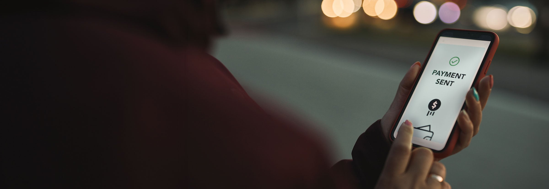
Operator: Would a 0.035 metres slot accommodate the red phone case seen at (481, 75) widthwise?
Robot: no
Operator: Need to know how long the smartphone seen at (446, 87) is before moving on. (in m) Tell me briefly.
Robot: 0.139 metres end to end.
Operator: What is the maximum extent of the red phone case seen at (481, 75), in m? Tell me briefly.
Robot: I'd say 0.139 metres.
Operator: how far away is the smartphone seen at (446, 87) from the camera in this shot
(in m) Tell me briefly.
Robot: Depth: 0.470 metres.
